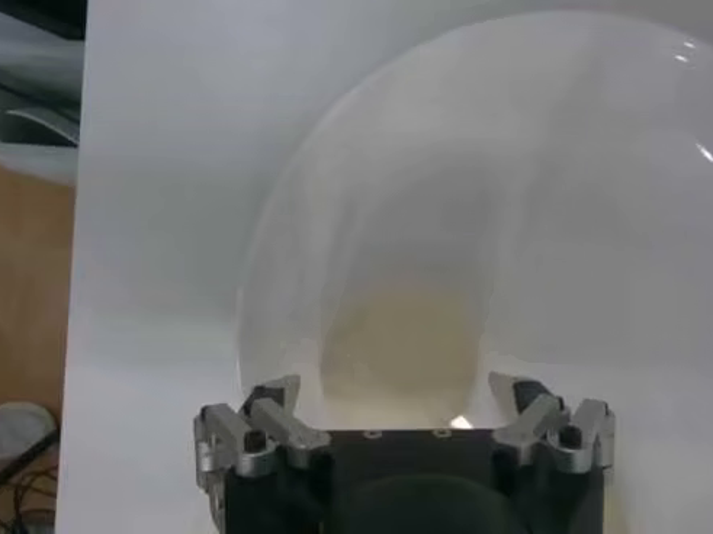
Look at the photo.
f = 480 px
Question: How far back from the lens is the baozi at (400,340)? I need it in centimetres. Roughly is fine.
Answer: 25 centimetres

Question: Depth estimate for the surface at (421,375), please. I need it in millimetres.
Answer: 249 millimetres

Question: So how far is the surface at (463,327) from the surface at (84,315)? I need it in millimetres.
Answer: 205 millimetres

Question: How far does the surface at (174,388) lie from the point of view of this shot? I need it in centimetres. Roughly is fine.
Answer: 26 centimetres

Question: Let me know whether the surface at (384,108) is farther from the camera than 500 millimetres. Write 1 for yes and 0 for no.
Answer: 0

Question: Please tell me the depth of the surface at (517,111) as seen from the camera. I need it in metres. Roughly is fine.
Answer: 0.23 metres

